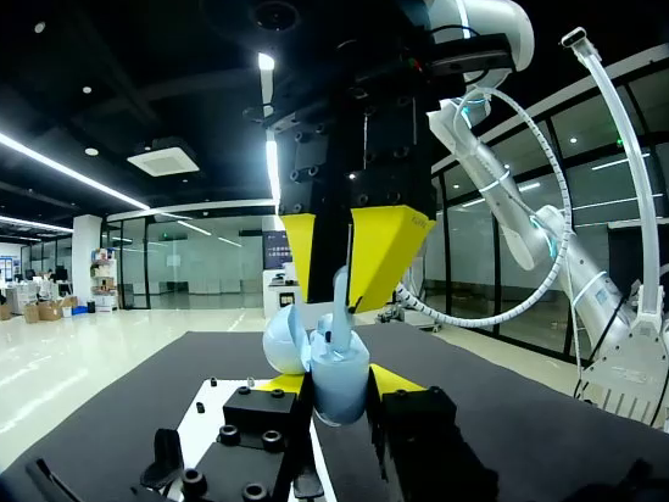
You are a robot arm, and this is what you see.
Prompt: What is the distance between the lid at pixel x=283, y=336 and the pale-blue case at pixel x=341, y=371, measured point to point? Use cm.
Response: 2.7 centimeters

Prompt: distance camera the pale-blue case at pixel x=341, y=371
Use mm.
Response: 87 millimeters

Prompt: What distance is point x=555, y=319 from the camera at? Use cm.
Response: 168.6 centimeters

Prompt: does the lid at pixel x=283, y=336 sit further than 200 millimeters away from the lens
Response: no

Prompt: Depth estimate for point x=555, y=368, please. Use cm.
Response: 131.4 centimeters

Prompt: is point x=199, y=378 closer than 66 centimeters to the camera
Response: yes

